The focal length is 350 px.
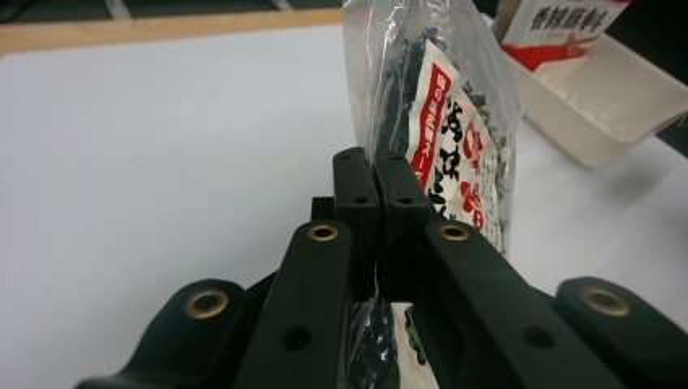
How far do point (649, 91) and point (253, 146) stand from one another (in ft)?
1.619

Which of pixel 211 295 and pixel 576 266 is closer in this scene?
pixel 211 295

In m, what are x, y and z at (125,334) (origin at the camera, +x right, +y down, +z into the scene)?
(-0.121, 0.077, 0.193)

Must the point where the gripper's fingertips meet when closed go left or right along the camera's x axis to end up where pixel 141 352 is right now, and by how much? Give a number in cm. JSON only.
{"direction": "left", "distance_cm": 3.4}

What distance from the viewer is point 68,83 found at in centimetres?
29.7

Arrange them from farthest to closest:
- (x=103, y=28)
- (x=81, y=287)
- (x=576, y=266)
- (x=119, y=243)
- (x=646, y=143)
1. (x=646, y=143)
2. (x=103, y=28)
3. (x=576, y=266)
4. (x=119, y=243)
5. (x=81, y=287)

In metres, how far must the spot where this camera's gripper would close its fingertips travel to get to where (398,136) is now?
0.029

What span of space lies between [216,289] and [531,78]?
47.1cm

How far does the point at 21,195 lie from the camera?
226 mm

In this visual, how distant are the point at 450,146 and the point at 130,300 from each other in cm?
19.7

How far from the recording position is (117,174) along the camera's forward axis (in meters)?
0.254

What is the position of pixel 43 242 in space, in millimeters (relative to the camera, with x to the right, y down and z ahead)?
(-183, 29, 212)

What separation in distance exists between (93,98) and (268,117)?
0.476ft

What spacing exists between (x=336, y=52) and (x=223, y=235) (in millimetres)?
296

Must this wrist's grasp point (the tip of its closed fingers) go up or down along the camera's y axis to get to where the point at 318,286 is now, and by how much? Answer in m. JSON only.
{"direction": "down", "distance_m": 0.021}

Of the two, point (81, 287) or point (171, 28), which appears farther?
point (171, 28)

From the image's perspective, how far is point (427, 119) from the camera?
0.430ft

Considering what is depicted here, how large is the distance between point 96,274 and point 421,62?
8.49 inches

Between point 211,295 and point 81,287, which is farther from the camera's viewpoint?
point 81,287

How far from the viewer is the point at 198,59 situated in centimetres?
36.2

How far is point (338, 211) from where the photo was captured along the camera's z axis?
3.33 inches

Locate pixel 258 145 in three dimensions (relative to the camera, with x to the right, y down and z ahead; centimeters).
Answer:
(-7.5, -4.4, 31.0)

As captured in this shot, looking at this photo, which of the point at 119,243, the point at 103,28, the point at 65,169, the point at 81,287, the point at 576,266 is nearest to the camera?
the point at 81,287

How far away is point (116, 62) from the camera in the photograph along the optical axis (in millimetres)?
328

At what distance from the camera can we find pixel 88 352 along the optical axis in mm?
184

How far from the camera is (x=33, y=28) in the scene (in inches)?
13.37

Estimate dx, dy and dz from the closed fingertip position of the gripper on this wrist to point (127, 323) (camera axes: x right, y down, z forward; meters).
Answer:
(-0.127, 0.077, 0.089)
